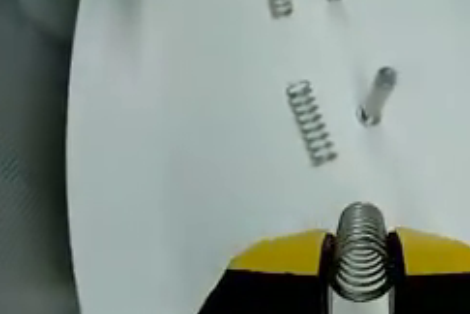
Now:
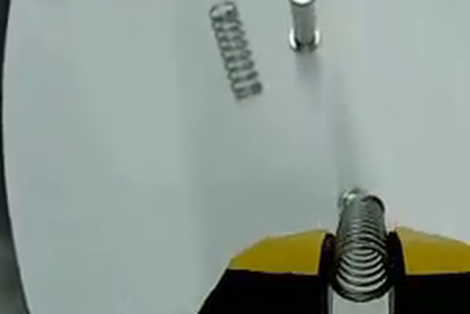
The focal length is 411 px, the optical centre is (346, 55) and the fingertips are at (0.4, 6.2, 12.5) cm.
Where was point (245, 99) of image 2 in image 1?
[321, 165]
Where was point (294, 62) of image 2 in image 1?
[363, 134]
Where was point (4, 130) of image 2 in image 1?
[67, 186]
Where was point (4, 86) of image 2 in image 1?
[70, 144]
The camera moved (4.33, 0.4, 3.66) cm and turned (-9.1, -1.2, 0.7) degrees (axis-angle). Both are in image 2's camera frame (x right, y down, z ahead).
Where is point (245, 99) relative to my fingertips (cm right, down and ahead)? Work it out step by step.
In image 1: (321, 165)
Lens distortion: small
With the camera's turn undone = (321, 165) rotated by (9.1, 1.2, -0.7) degrees = (331, 98)
Parallax in x = 331 - 245 = 86 px
Pixels from centre = 331 - 346 = -15 px
Depth = (focal length * move right - pixels from centre * move ahead) / parallax = (411 * 4.33 - (-15) * 3.66) / 86 = (1779.63 - (-54.9)) / 86 = 1834.53 / 86 = 21.3 cm
Right of the camera ≈ -5.4 cm
Down from the camera ≈ 2.3 cm
Offset = (right, down, depth) - fingertips = (-5.4, 2.3, 21.3) - (0.4, 6.2, 12.5) = (-5.8, -3.9, 8.8) cm
Between the fingers? no
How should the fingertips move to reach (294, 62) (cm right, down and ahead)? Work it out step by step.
In image 1: (363, 134)
Lens distortion: small
With the camera's turn undone = (363, 134) rotated by (9.1, 1.2, -0.7) degrees = (372, 68)
Parallax in x = 372 - 294 = 78 px
Pixels from centre = 372 - 346 = 26 px
Depth = (focal length * move right - pixels from centre * move ahead) / parallax = (411 * 4.33 - 26 * 3.66) / 78 = (1779.63 - 95.16) / 78 = 1684.47 / 78 = 21.6 cm
Right of the camera = (x - centre x) * depth / focal length = (294 - 346) * 21.6 / 411 = -2.7 cm
Down from the camera = (y - centre y) * depth / focal length = (62 - 55) * 21.6 / 411 = 0.4 cm
Offset = (right, down, depth) - fingertips = (-2.7, 0.4, 21.6) - (0.4, 6.2, 12.5) = (-3.1, -5.8, 9.1) cm
Between the fingers? no
